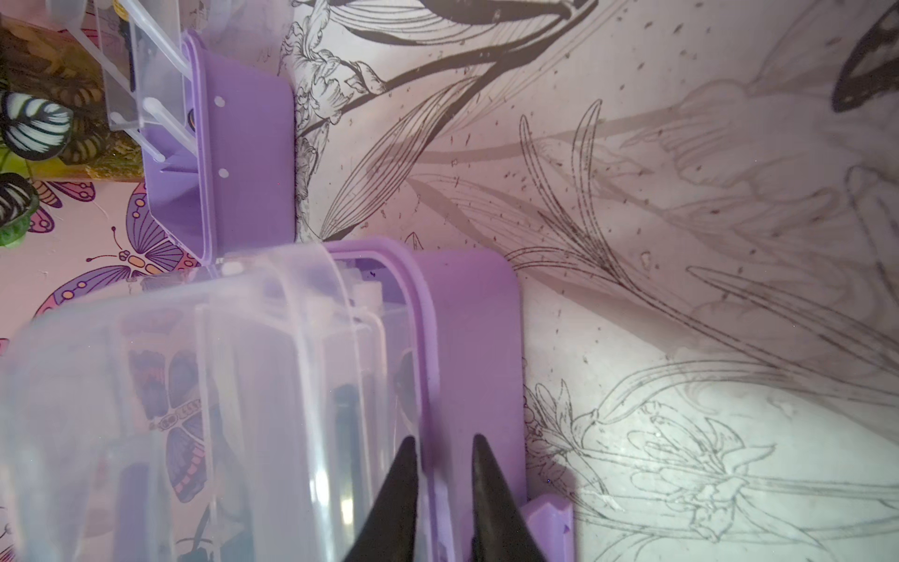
> For the latch at (546, 526), what's the left/right correction for the gripper? Roughly is fine. Reply in plain English.
Something like 2 inches right.
> Would moving the gripper 1.3 inches in its pointing direction leave it still before the latch at (546, 526)?
No
